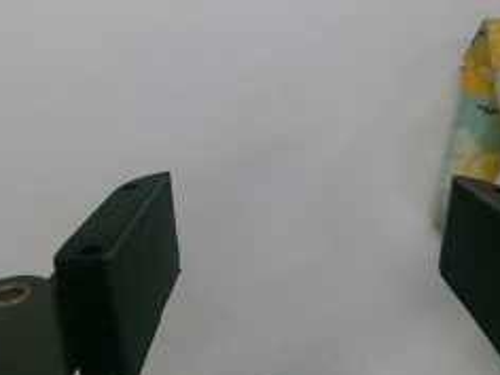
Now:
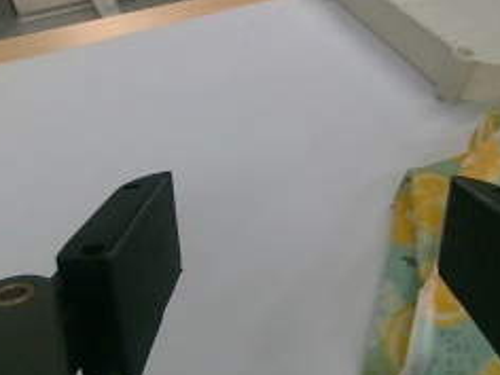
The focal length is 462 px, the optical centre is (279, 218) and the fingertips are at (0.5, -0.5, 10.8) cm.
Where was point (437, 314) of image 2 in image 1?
out of view
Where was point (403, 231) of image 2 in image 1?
[477, 84]
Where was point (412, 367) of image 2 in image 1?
out of view
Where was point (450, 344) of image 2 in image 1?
out of view
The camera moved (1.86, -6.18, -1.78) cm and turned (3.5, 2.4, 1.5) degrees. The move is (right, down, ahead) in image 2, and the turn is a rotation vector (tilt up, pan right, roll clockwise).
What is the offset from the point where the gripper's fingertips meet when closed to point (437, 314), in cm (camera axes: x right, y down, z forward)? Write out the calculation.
In image 1: out of view, so can't triangulate
Estimated depth ~ 16.9 cm
Right of the camera = (x - centre x) * depth / focal length = (437 - 279) * 16.9 / 462 = 5.8 cm
Down from the camera = (y - centre y) * depth / focal length = (314 - 218) * 16.9 / 462 = 3.5 cm
From the fingertips = (right, down, depth) - fingertips = (5.8, 3.5, 16.9) - (0.5, -0.5, 10.8) = (5.3, 4.0, 6.1) cm
Between the fingers? no
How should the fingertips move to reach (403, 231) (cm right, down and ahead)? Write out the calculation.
In image 1: (477, 84)
Lens distortion: small
With the camera's turn undone = (477, 84) rotated by (-3.5, -2.4, -1.5) degrees = (449, 111)
Disparity in y = 111 - 231 = -120 px
Pixels from centre = 111 - 218 = -107 px
Depth = (focal length * move down - pixels from centre * move ahead) / disparity = (462 * (-6.18) - (-107) * (-1.78)) / (-120) = (-2855.16 - 190.46) / (-120) = -3045.62 / (-120) = 25.4 cm
Right of the camera = (x - centre x) * depth / focal length = (403 - 279) * 25.4 / 462 = 6.8 cm
Down from the camera = (y - centre y) * depth / focal length = (231 - 218) * 25.4 / 462 = 0.7 cm
From the fingertips = (right, down, depth) - fingertips = (6.8, 0.7, 25.4) - (0.5, -0.5, 10.8) = (6.3, 1.2, 14.6) cm
Between the fingers? no
